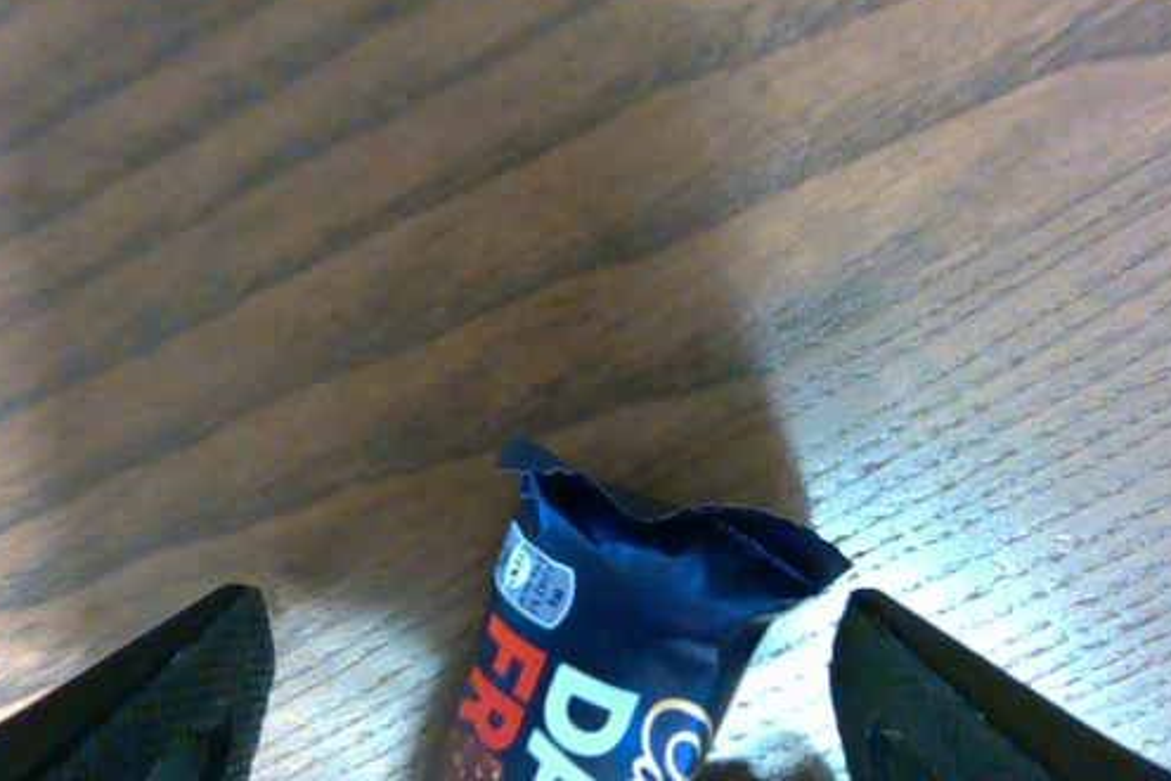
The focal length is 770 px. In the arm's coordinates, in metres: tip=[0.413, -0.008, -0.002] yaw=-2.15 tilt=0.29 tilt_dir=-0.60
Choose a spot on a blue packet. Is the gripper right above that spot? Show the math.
Blue packet: pixel (637, 599)
Spot straight below the gripper: (538, 628)
Error right in the picture: about 0.011 m
Error up in the picture: about 0.009 m
Picture right, in the arm's axes = (cos(yaw), sin(yaw)) = (cos(-2.15), sin(-2.15)) = (-0.547, -0.837)
Picture up, in the arm's axes = (-sin(yaw), cos(yaw)) = (0.837, -0.547)
Move = error right * picture right + error up * picture up = 0.011 * (-0.547, -0.837) + 0.009 * (0.837, -0.547) = (0.002, -0.014) m
New position = tip + move = (0.413, -0.008) + (0.002, -0.014) = (0.415, -0.022) m
Distance to move = sqrt(0.002^2 + (-0.014)^2) = 0.014 m
Lined up (within 0.02 m)? 0.014 < 0.02, so yes
